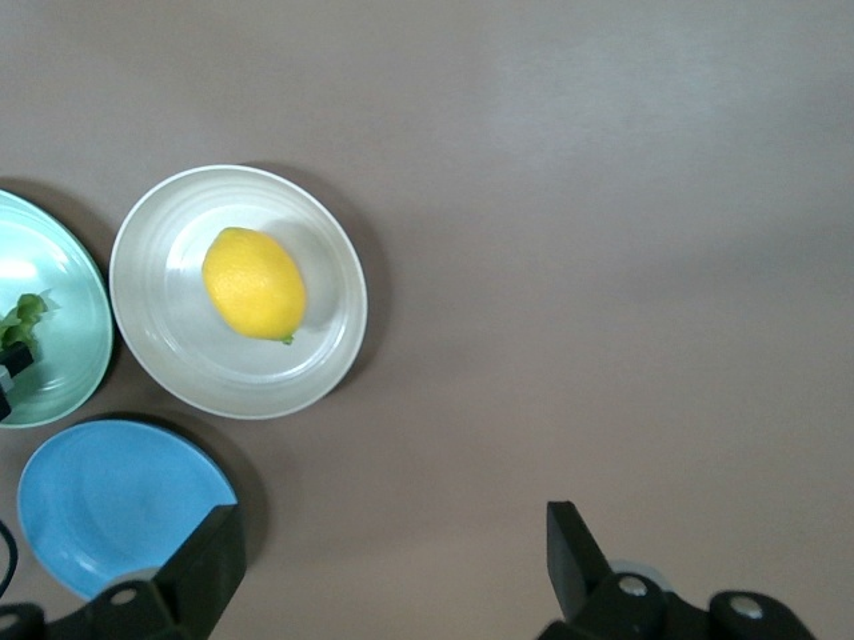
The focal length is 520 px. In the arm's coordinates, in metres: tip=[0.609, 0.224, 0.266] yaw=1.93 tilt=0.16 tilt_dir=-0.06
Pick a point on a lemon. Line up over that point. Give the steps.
Lemon: at (254, 280)
Spot straight below the gripper: (434, 311)
Gap right in the picture ≈ -0.118 m
Gap up in the picture ≈ 0.038 m
Picture right, in the arm's axes = (cos(yaw), sin(yaw)) = (cos(1.93), sin(1.93)) = (-0.352, 0.936)
Picture up, in the arm's axes = (-sin(yaw), cos(yaw)) = (-0.936, -0.352)
Move = gap right · picture right + gap up · picture up = -0.118 · (-0.352, 0.936) + 0.038 · (-0.936, -0.352) = (0.006, -0.124) m
New position = tip + move = (0.609, 0.224) + (0.006, -0.124) = (0.615, 0.100) m
Distance to move = √(0.006² + (-0.124)²) = 0.124 m
Lined up to begin with (within 0.02 m)? 0.124 ≥ 0.02, so no
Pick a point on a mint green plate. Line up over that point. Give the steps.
Mint green plate: at (46, 260)
Spot straight below the gripper: (434, 311)
Gap right in the picture ≈ -0.311 m
Gap up in the picture ≈ 0.045 m
Picture right, in the arm's axes = (cos(yaw), sin(yaw)) = (cos(1.93), sin(1.93)) = (-0.352, 0.936)
Picture up, in the arm's axes = (-sin(yaw), cos(yaw)) = (-0.936, -0.352)
Move = gap right · picture right + gap up · picture up = -0.311 · (-0.352, 0.936) + 0.045 · (-0.936, -0.352) = (0.067, -0.307) m
New position = tip + move = (0.609, 0.224) + (0.067, -0.307) = (0.676, -0.083) m
Distance to move = √(0.067² + (-0.307)²) = 0.314 m
Lined up to begin with (within 0.02 m)? 0.314 ≥ 0.02, so no
